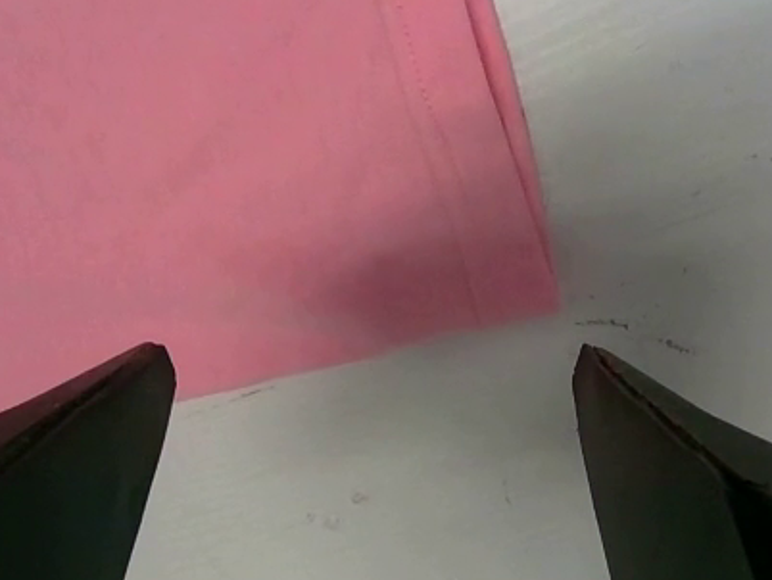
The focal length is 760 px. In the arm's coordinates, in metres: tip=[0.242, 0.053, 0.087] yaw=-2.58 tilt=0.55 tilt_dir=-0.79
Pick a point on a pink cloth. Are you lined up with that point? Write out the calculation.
Pink cloth: pixel (144, 73)
Where the gripper would land: (418, 248)
Gap right in the image ~ -0.078 m
Gap up in the image ~ 0.049 m
Image right, in the arm's axes = (cos(yaw), sin(yaw)) = (cos(-2.58), sin(-2.58)) = (-0.846, -0.533)
Image up, in the arm's axes = (-sin(yaw), cos(yaw)) = (0.533, -0.846)
Move = gap right * image right + gap up * image up = -0.078 * (-0.846, -0.533) + 0.049 * (0.533, -0.846) = (0.092, 0.000) m
Goal = tip + move = (0.242, 0.053) + (0.092, 0.000) = (0.334, 0.053) m
Length of the move = sqrt(0.092**2 + 0.000**2) = 0.092 m
Lined up (within 0.02 m)? 0.092 >= 0.02, so no
